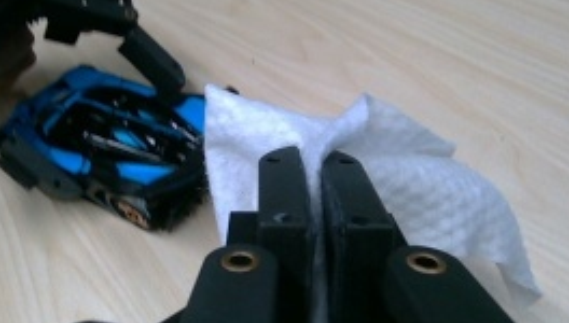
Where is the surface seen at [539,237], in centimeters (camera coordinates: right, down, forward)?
(9.4, 2.8, 17.8)

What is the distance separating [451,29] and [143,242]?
20.2 cm

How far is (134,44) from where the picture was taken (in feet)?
0.803

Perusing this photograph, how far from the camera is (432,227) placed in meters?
0.116

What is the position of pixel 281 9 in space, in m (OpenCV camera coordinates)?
(-0.003, -0.102, 0.313)

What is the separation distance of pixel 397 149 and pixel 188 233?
0.109 meters

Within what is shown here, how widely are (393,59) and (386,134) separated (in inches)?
5.82

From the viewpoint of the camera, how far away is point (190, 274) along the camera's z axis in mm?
190

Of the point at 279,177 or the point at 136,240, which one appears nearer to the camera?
the point at 279,177

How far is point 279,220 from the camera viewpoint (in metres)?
0.076

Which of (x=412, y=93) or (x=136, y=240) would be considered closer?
(x=136, y=240)

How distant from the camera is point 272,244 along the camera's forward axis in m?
0.074

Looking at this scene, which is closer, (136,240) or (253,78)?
(136,240)

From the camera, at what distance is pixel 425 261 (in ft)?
0.231

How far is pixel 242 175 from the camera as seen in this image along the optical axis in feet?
0.400

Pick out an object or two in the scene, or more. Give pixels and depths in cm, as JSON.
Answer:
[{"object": "car", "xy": [108, 145], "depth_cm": 21.4}]

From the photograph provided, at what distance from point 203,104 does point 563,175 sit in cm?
16.5

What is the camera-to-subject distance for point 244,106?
0.127m
